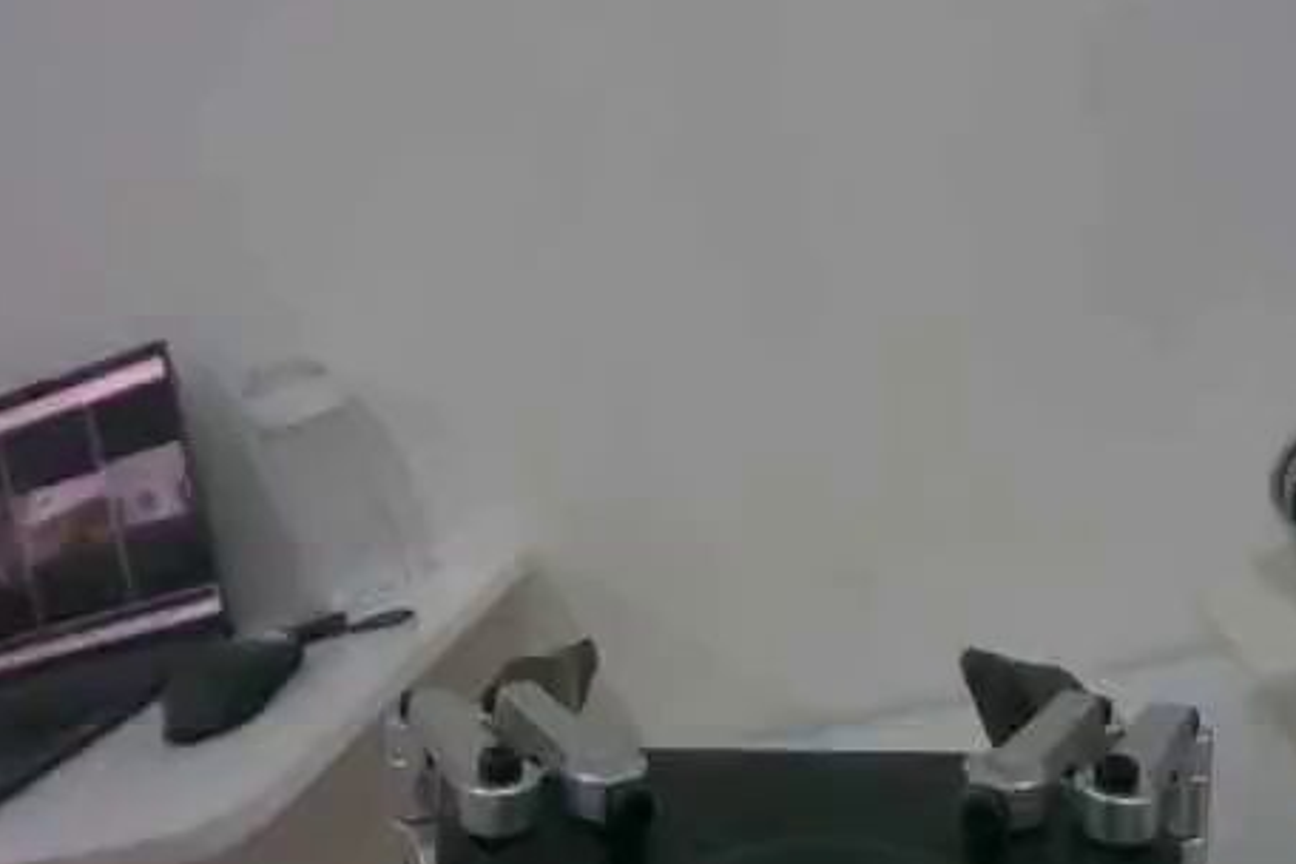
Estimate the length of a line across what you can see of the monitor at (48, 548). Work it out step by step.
Physical size ≈ 24.1 cm
Edge pixels: (13, 394), (74, 657)
Size in pixels = sqrt((74 - 13)^2 + (657 - 394)^2) = 270 px
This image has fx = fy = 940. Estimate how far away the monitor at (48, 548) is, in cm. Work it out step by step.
Depth = focal length * physical size / size in pixels = 940 * 24.1 / 270 = 83.9 cm
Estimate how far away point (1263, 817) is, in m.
0.514
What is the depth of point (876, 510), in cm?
71.7
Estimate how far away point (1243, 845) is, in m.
0.500
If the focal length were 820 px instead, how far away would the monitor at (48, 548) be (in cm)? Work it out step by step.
Depth = focal length * physical size / size in pixels = 820 * 24.1 / 270 = 73.2 cm
